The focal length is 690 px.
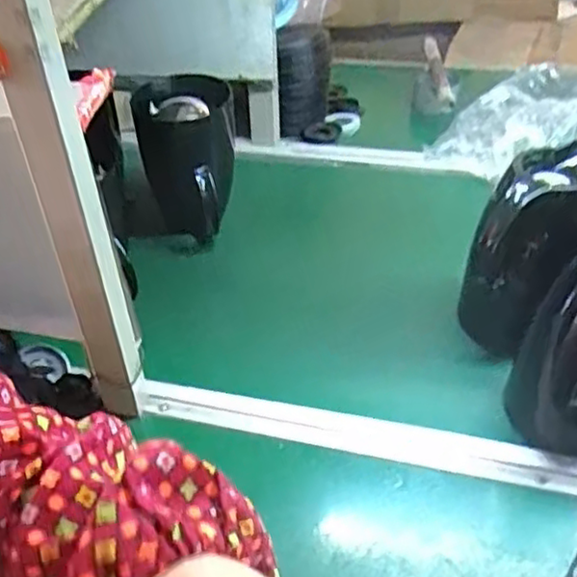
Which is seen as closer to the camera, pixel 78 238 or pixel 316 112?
pixel 78 238

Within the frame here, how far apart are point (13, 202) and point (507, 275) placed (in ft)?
1.648

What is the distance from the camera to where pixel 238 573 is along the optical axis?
24.6 centimetres

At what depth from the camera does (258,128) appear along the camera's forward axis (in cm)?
115.5

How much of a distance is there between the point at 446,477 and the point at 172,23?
73.4 cm

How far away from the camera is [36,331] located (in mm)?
736

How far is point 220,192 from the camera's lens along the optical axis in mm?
939

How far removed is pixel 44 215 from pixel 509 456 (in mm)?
497

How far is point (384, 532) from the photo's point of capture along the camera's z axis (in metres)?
0.623

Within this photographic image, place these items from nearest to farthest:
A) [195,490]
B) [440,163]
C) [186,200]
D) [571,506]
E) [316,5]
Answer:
1. [195,490]
2. [571,506]
3. [186,200]
4. [440,163]
5. [316,5]

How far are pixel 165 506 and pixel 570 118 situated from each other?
982mm

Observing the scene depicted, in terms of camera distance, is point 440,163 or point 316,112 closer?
point 440,163

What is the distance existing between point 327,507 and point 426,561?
9.8cm

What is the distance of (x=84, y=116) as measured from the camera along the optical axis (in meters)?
0.556

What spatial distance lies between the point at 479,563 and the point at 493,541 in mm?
25

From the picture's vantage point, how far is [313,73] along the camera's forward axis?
1169 millimetres

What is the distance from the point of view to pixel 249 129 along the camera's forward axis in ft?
3.788

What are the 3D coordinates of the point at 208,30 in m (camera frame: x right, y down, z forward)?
(-0.117, -0.368, 1.019)

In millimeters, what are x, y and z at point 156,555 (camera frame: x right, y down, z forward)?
(-47, 95, 237)

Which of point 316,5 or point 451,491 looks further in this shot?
point 316,5

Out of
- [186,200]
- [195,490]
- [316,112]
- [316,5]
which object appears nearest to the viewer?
[195,490]

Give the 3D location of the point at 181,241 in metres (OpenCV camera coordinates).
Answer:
(-0.153, -0.067, 0.988)

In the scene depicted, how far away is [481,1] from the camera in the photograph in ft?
5.930
